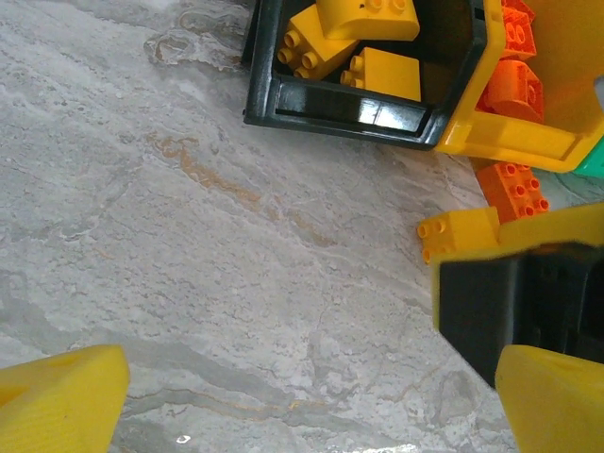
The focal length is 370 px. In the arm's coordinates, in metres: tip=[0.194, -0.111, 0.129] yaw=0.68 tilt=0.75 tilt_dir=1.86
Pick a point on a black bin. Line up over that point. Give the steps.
Black bin: at (449, 44)
Spot straight below the gripper: (240, 339)
Offset right in the picture ≈ 0.106 m
Offset up in the picture ≈ 0.166 m
Picture right, in the arm's axes = (cos(yaw), sin(yaw)) = (cos(0.68), sin(0.68)) = (0.778, 0.629)
Picture up, in the arm's axes = (-sin(yaw), cos(yaw)) = (-0.629, 0.778)
Move = offset right · picture right + offset up · picture up = 0.106 · (0.778, 0.629) + 0.166 · (-0.629, 0.778) = (-0.022, 0.196) m
New position = tip + move = (0.194, -0.111) + (-0.022, 0.196) = (0.172, 0.085) m
Distance to move = √((-0.022)² + 0.196²) = 0.197 m
Lined up to begin with (within 0.02 m)? 0.197 ≥ 0.02, so no
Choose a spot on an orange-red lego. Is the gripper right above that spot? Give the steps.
Orange-red lego: at (511, 186)
Spot straight below the gripper: (240, 339)
Offset right in the picture ≈ 0.184 m
Offset up in the picture ≈ 0.102 m
Picture right, in the arm's axes = (cos(yaw), sin(yaw)) = (cos(0.68), sin(0.68)) = (0.778, 0.629)
Picture up, in the arm's axes = (-sin(yaw), cos(yaw)) = (-0.629, 0.778)
Move = offset right · picture right + offset up · picture up = 0.184 · (0.778, 0.629) + 0.102 · (-0.629, 0.778) = (0.079, 0.195) m
New position = tip + move = (0.194, -0.111) + (0.079, 0.195) = (0.273, 0.084) m
Distance to move = √(0.079² + 0.195²) = 0.210 m
Lined up (within 0.02 m)? 0.210 ≥ 0.02, so no
